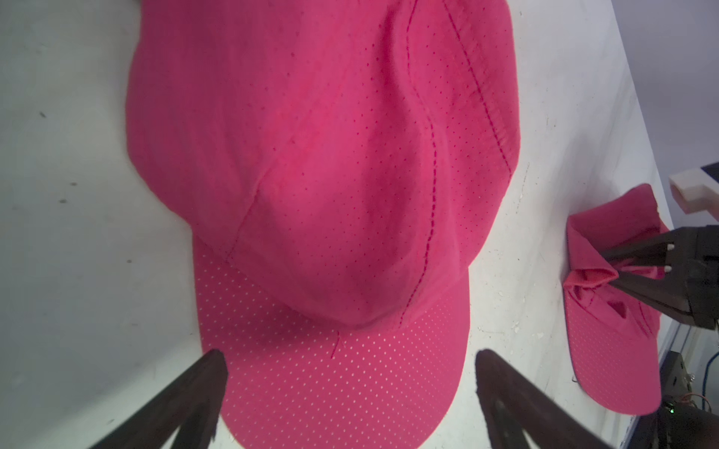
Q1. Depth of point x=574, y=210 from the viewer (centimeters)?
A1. It's about 28.1 centimeters away.

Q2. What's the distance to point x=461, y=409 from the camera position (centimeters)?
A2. I'd estimate 18.8 centimeters.

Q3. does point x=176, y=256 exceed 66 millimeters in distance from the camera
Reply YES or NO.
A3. YES

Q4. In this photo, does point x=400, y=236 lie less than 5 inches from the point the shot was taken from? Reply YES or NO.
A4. YES

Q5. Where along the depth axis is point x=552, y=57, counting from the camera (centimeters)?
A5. Roughly 28.9 centimeters from the viewpoint.

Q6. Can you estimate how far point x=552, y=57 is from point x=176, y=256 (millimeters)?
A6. Somewhere around 404 millimeters.

